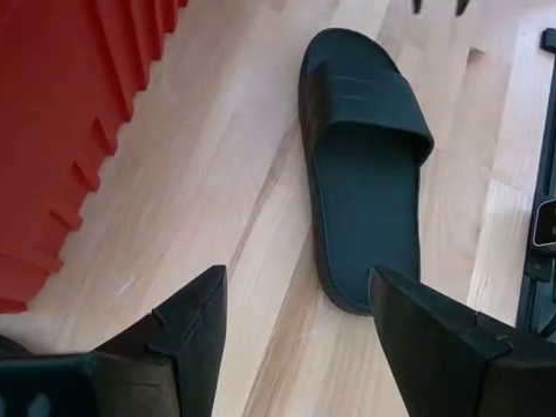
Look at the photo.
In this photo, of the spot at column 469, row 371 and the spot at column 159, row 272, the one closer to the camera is the spot at column 469, row 371.
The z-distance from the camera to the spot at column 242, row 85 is 12.9 inches.
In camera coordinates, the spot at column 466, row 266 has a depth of 12.6 inches.
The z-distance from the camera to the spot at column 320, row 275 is 11.1 inches.
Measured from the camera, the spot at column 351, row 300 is 10.5 inches away.
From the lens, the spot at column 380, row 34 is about 14.7 inches away.
